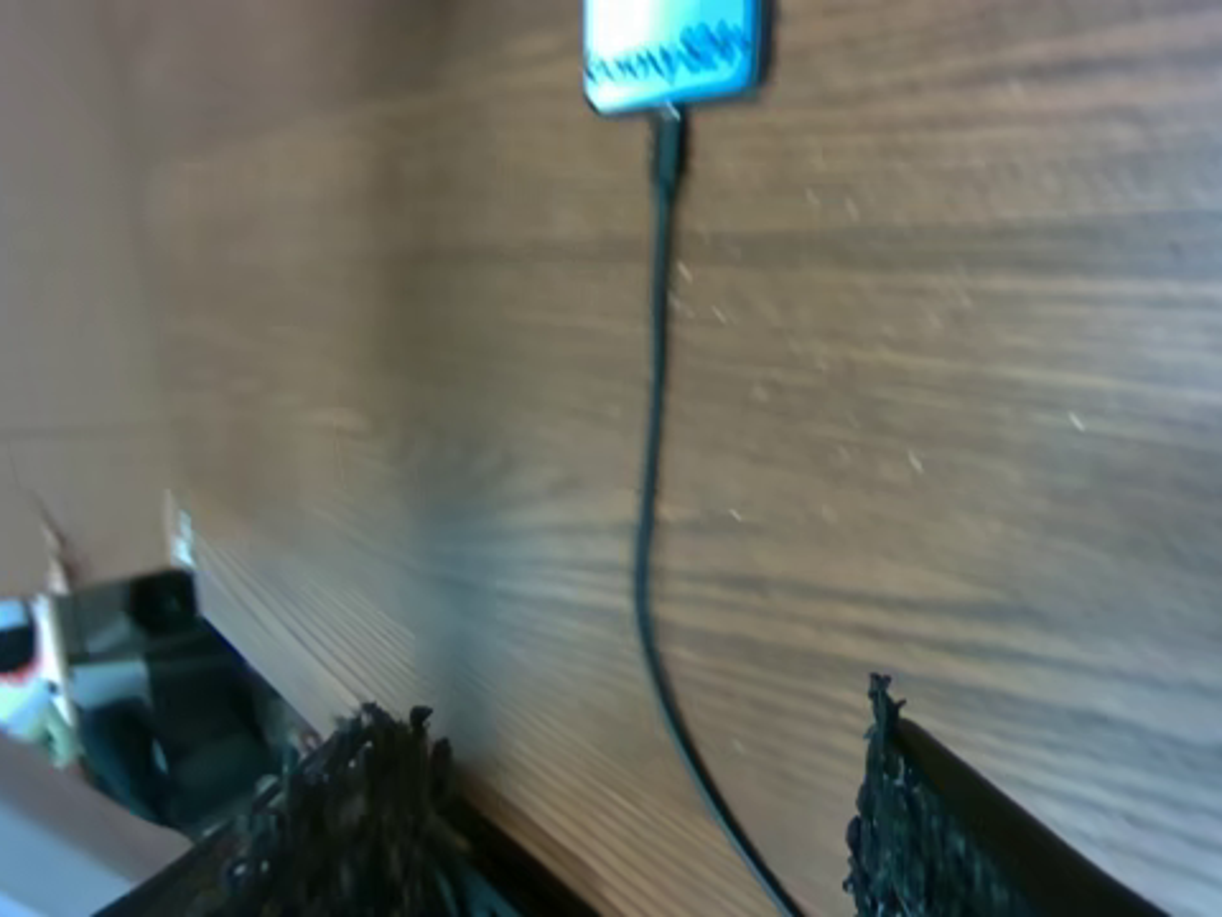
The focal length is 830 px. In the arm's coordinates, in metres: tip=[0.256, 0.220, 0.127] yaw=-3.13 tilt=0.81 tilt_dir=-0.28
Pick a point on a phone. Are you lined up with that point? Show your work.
Phone: at (673, 49)
Going straight down, the gripper lands at: (1084, 515)
Error right in the image ≈ -0.126 m
Error up in the image ≈ 0.120 m
Image right, in the arm's axes = (cos(yaw), sin(yaw)) = (cos(-3.13), sin(-3.13)) = (-1.000, -0.012)
Image up, in the arm's axes = (-sin(yaw), cos(yaw)) = (0.012, -1.000)
Move = error right * image right + error up * image up = -0.126 * (-1.000, -0.012) + 0.120 * (0.012, -1.000) = (0.127, -0.118) m
New position = tip + move = (0.256, 0.220) + (0.127, -0.118) = (0.383, 0.102) m
Distance to move = sqrt(0.127^2 + (-0.118)^2) = 0.173 m
Lined up (within 0.02 m)? 0.173 >= 0.02, so no
